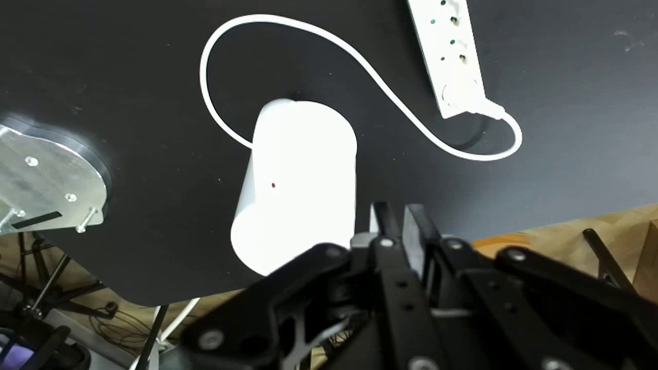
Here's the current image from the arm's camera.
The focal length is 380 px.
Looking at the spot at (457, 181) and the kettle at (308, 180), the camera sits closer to the kettle at (308, 180).
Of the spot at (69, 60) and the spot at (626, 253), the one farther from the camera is the spot at (626, 253).
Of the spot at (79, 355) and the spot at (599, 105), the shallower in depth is the spot at (599, 105).
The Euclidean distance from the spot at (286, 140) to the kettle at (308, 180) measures 4 cm.
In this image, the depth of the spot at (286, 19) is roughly 40 cm.
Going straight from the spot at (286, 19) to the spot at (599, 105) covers 39 cm.
